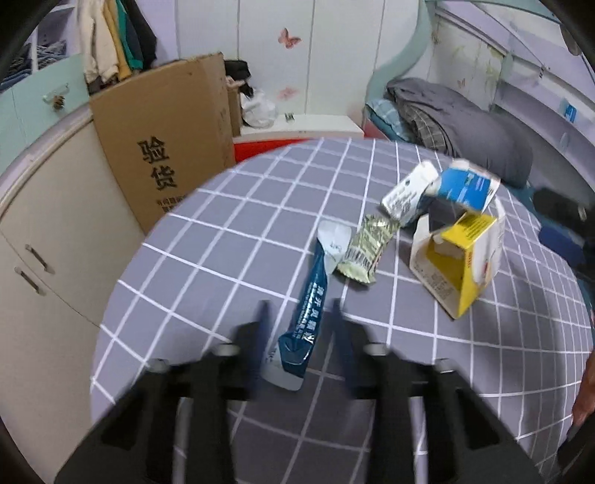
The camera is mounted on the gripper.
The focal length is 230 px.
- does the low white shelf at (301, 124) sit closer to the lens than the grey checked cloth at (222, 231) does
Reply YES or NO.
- NO
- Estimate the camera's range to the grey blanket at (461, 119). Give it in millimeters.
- 717 mm from the camera.
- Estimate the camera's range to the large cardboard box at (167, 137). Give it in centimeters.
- That's 59 cm.
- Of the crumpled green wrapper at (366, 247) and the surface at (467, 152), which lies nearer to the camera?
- Going with the crumpled green wrapper at (366, 247).
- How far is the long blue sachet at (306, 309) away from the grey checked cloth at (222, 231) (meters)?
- Approximately 0.09 m.
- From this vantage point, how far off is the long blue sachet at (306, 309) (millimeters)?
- It's roughly 122 mm from the lens.
